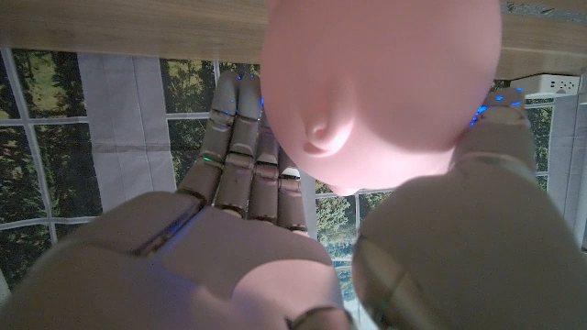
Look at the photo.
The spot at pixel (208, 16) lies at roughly 28 cm from the camera.
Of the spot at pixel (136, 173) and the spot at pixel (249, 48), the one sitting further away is the spot at pixel (136, 173).
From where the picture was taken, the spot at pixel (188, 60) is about 44 cm away.
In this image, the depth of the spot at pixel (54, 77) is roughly 41 cm.
